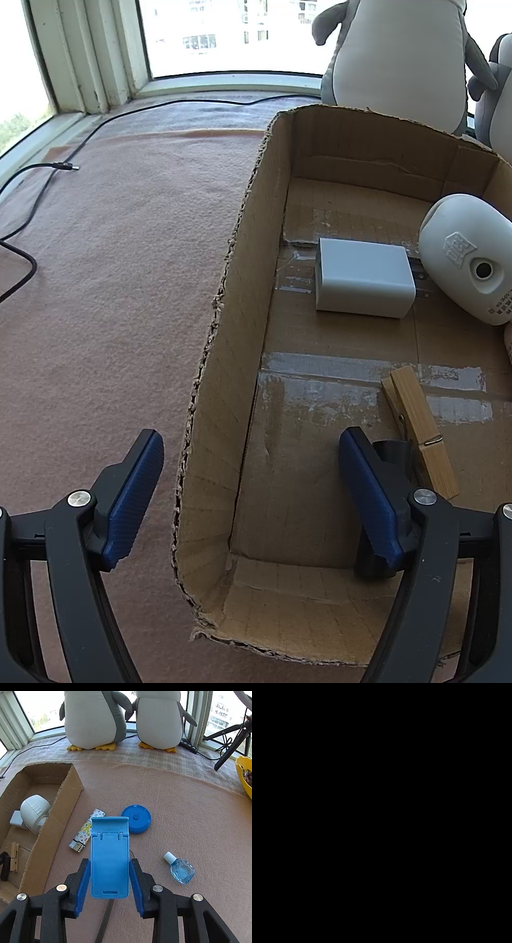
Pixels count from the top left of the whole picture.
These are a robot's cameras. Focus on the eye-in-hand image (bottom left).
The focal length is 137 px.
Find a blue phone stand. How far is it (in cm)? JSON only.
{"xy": [110, 846], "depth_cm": 12.2}
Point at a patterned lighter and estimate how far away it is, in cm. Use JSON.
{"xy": [86, 833], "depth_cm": 21.9}
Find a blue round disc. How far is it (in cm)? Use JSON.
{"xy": [136, 818], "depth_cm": 21.3}
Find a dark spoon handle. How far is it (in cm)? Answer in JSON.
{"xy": [104, 923], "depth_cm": 16.3}
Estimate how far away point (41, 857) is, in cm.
18.0
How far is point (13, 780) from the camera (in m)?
0.25
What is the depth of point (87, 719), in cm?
25.6
